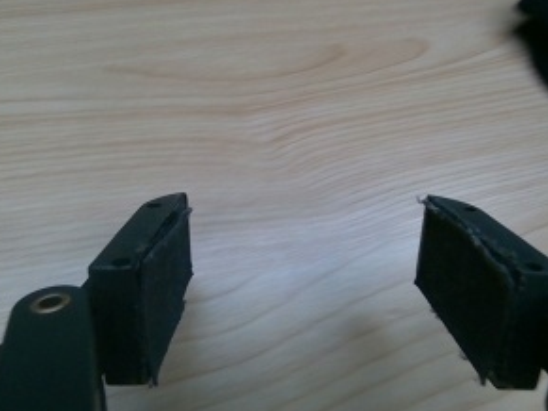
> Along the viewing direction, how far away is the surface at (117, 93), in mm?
148 mm or so.
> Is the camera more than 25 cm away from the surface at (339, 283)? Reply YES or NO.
NO
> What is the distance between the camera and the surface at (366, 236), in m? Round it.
Its depth is about 0.13 m.
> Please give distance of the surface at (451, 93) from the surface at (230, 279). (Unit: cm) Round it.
12 cm or so.
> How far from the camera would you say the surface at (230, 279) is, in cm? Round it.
12 cm from the camera.
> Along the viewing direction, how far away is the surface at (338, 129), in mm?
Depth: 153 mm.
